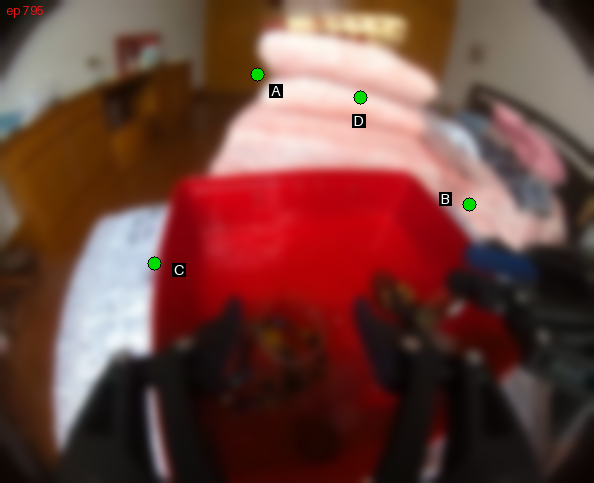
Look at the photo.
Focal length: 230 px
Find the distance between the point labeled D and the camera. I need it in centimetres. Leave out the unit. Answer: 64.6
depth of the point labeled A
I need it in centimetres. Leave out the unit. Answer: 274.7
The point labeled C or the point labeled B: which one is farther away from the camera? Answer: point labeled B
